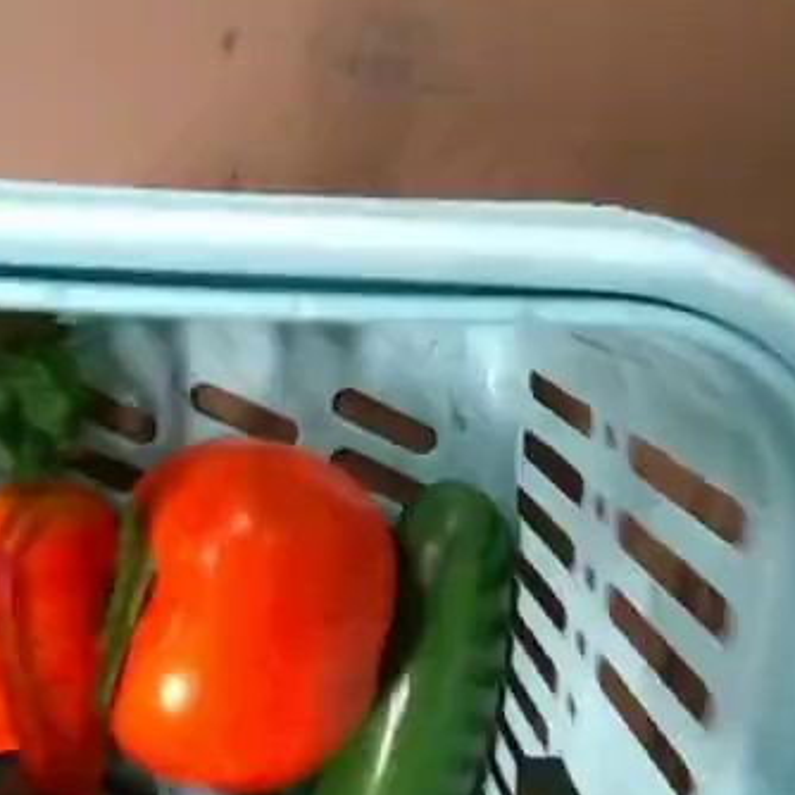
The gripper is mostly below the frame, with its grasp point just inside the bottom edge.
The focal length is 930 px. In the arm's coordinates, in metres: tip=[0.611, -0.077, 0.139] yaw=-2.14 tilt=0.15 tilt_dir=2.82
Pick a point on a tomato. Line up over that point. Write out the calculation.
Tomato: at (251, 612)
Where the gripper would land: (279, 638)
Offset right in the image ≈ -0.007 m
Offset up in the image ≈ 0.007 m
Image right, in the arm's axes = (cos(yaw), sin(yaw)) = (cos(-2.14), sin(-2.14)) = (-0.539, -0.842)
Image up, in the arm's axes = (-sin(yaw), cos(yaw)) = (0.842, -0.539)
Move = offset right × image right + offset up × image up = -0.007 × (-0.539, -0.842) + 0.007 × (0.842, -0.539) = (0.010, 0.002) m
New position = tip + move = (0.611, -0.077) + (0.010, 0.002) = (0.621, -0.075) m
Length of the move = √(0.010² + 0.002²) = 0.010 m
Lined up before the move (within 0.02 m)? 0.010 < 0.02, so yes
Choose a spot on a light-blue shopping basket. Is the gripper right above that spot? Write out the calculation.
Light-blue shopping basket: at (274, 234)
Where the gripper would land: (279, 638)
Offset right in the image ≈ 0.002 m
Offset up in the image ≈ 0.089 m
Image right, in the arm's axes = (cos(yaw), sin(yaw)) = (cos(-2.14), sin(-2.14)) = (-0.539, -0.842)
Image up, in the arm's axes = (-sin(yaw), cos(yaw)) = (0.842, -0.539)
Move = offset right × image right + offset up × image up = 0.002 × (-0.539, -0.842) + 0.089 × (0.842, -0.539) = (0.074, -0.050) m
New position = tip + move = (0.611, -0.077) + (0.074, -0.050) = (0.685, -0.127) m
Length of the move = √(0.074² + (-0.050)²) = 0.089 m
Lined up (within 0.02 m)? 0.089 ≥ 0.02, so no
